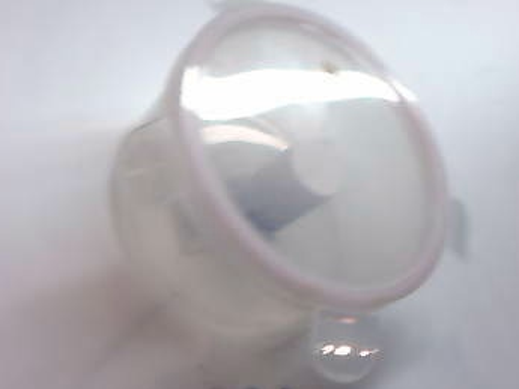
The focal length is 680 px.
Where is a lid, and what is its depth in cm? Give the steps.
Pixel: (315, 159)
Edge pixels: (194, 40), (427, 273)
Size in the image = sqrt((427 - 194)^2 + (273 - 40)^2) = 330 px
Physical size: about 14.9 cm
Distance = focal length * physical size / size in the image = 680 * 14.9 / 330 = 30.7 cm
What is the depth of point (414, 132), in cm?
38.0
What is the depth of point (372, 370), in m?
0.378
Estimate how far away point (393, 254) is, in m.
0.324
